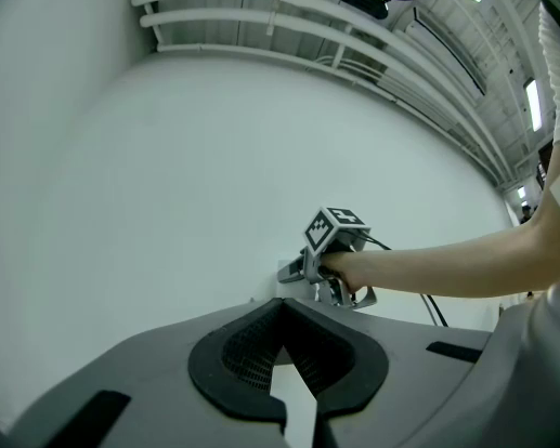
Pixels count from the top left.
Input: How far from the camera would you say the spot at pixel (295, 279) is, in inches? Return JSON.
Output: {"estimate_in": 12.8}
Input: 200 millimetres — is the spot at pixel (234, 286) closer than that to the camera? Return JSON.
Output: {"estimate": false}
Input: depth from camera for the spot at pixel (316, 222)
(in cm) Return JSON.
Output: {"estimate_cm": 26.0}
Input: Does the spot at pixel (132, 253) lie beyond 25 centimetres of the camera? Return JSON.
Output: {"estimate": true}
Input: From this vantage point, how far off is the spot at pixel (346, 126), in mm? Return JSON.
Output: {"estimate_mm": 757}
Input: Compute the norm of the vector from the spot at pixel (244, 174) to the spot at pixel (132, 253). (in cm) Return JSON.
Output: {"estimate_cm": 38.7}
